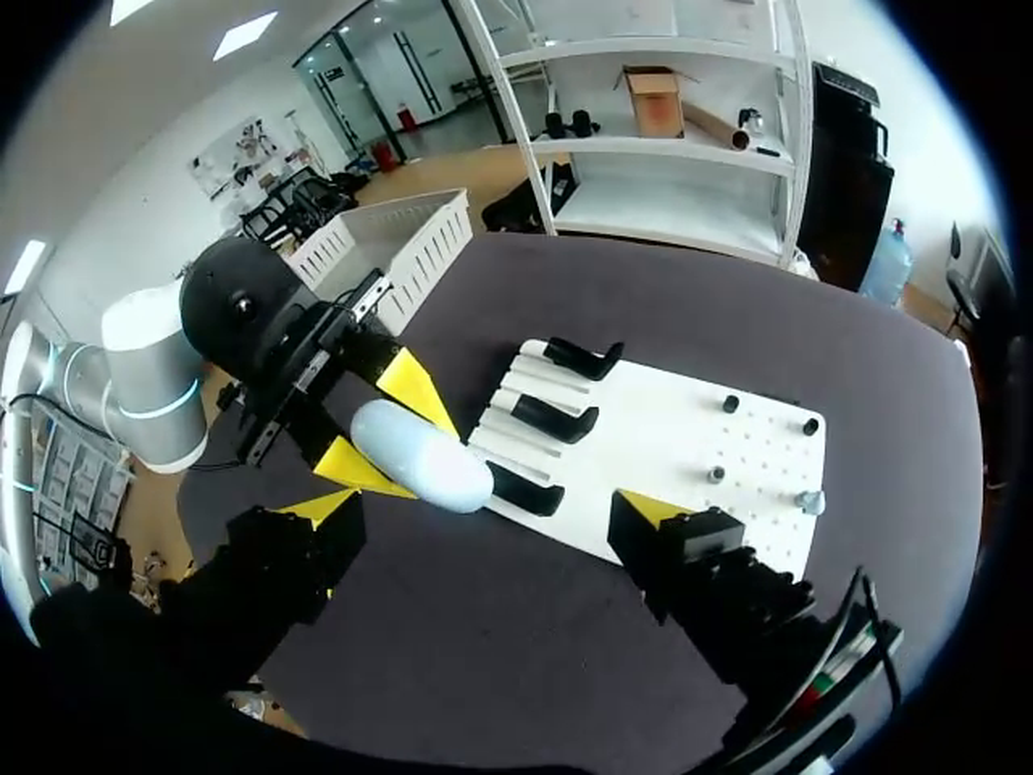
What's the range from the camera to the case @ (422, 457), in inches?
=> Estimated at 4.0 in.
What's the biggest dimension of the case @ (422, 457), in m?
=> 0.056 m.
